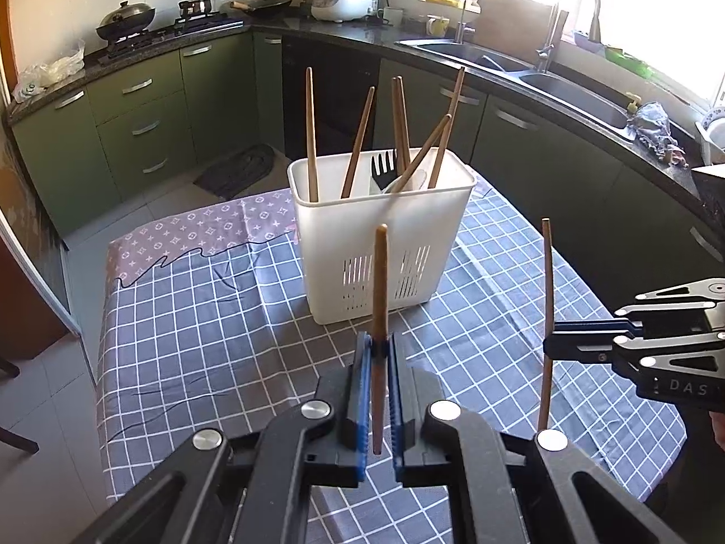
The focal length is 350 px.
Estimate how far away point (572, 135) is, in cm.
70.3
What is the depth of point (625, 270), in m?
0.753
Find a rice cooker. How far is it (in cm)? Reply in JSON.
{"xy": [338, 2], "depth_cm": 123.4}
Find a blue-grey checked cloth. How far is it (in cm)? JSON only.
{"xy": [210, 341], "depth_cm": 31.5}
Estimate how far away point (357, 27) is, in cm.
124.6
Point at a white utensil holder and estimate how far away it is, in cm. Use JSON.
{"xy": [338, 229], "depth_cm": 24.9}
